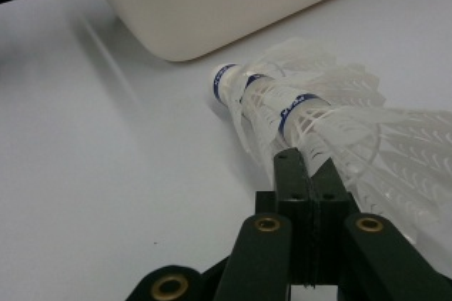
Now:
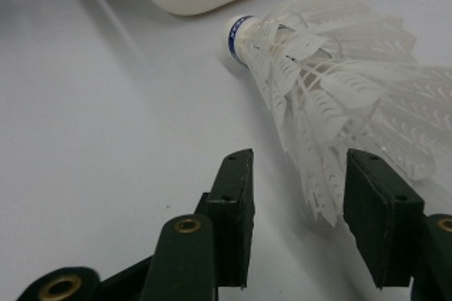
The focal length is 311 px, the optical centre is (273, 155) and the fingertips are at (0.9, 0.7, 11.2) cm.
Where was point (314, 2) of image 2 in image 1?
[285, 53]
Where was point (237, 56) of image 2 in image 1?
[222, 101]
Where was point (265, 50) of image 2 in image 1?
[248, 96]
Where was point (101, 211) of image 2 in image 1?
[97, 249]
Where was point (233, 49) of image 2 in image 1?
[217, 95]
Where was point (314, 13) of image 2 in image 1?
[287, 61]
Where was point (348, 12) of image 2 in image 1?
[317, 60]
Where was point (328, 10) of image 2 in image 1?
[300, 59]
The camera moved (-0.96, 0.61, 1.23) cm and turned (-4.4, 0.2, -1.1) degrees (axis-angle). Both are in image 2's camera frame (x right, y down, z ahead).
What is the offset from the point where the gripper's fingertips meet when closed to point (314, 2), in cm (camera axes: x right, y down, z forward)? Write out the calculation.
Same point in image 1: (285, 53)
Lens distortion: small
Without the rotation = (285, 53) rotated by (4.4, -0.2, 1.1) degrees = (286, 26)
Shift in x = 286 - 314 = -28 px
Pixels from centre = 286 - 273 = 13 px
Depth = (focal length · move right - pixels from centre · move ahead) / shift = (311 · (-0.96) - 13 · 1.23) / (-28) = (-298.56 - 15.99) / (-28) = -314.55 / (-28) = 11.2 cm
Right of the camera = (x - centre x) · depth / focal length = (314 - 273) · 11.2 / 311 = 1.5 cm
Down from the camera = (y - centre y) · depth / focal length = (2 - 155) · 11.2 / 311 = -5.5 cm
From the fingertips = (right, down, depth) - fingertips = (1.5, -5.5, 11.2) - (0.9, 0.7, 11.2) = (0.6, -6.2, 0.0) cm
Is that point where the fingertips would close? no
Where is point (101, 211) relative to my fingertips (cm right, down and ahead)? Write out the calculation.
Same point in image 1: (97, 249)
Lens distortion: small
Without the rotation = (97, 249) rotated by (4.4, -0.2, 1.1) degrees = (97, 220)
Shift in y = 220 - 211 = 9 px, too small to triangulate
Depth ≈ 13.5 cm
Right of the camera = (x - centre x) · depth / focal length = (101 - 273) · 13.5 / 311 = -7.5 cm
Down from the camera = (y - centre y) · depth / focal length = (211 - 155) · 13.5 / 311 = 2.4 cm
From the fingertips = (right, down, depth) - fingertips = (-7.5, 2.4, 13.5) - (0.9, 0.7, 11.2) = (-8.4, 1.7, 2.3) cm
Is that point where the fingertips would close? no
